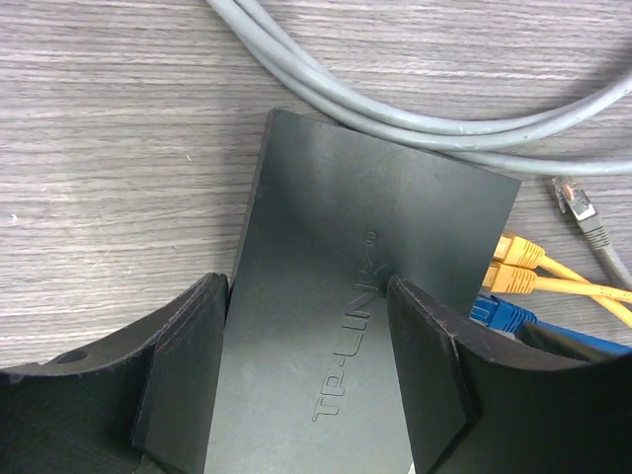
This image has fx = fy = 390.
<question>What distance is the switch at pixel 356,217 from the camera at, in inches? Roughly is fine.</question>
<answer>The switch at pixel 356,217 is at a depth of 5 in.</answer>
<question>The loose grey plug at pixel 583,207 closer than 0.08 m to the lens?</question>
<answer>no</answer>
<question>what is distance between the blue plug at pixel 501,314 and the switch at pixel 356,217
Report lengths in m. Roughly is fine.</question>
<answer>From the blue plug at pixel 501,314 to the switch at pixel 356,217 it is 0.09 m.</answer>
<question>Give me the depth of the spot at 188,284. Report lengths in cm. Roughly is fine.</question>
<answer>Looking through the camera, the spot at 188,284 is about 16 cm away.</answer>
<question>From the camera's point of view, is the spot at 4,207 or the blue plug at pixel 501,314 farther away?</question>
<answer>Between the spot at 4,207 and the blue plug at pixel 501,314, the one that lies farther from the camera is the blue plug at pixel 501,314.</answer>
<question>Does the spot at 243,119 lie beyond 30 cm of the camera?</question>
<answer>no</answer>
